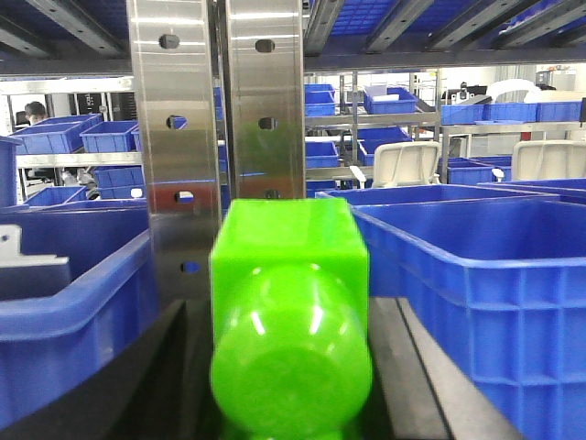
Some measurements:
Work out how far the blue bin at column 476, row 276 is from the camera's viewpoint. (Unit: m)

0.269 metres.

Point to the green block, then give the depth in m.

column 290, row 276, 0.089 metres

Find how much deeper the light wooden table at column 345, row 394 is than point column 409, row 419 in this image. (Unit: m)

I'd need a view that shows the light wooden table, and this one doesn't.

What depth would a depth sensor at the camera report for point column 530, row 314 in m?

0.280 metres.

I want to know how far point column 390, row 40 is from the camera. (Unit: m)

0.913 metres.

